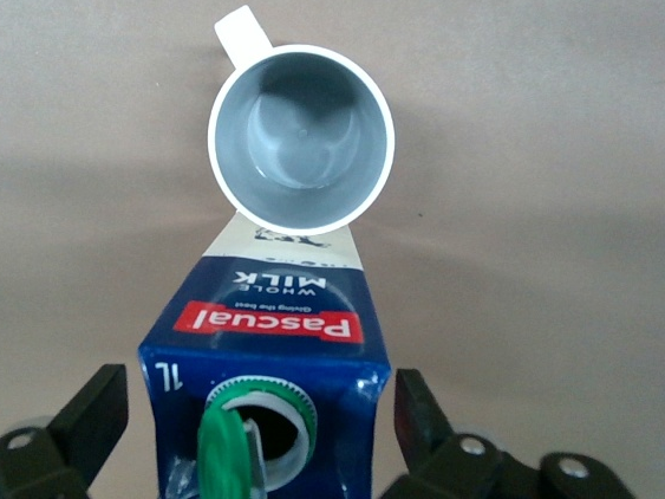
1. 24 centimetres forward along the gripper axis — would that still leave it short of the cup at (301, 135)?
no
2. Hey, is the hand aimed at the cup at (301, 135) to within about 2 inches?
no
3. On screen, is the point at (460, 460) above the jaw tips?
No.
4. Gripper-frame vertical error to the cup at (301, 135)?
You'd move 10.4 centimetres up.
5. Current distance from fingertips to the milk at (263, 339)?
About 4.4 centimetres from the milk at (263, 339).
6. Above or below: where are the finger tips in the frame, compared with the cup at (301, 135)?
In the frame, the finger tips are below the cup at (301, 135).
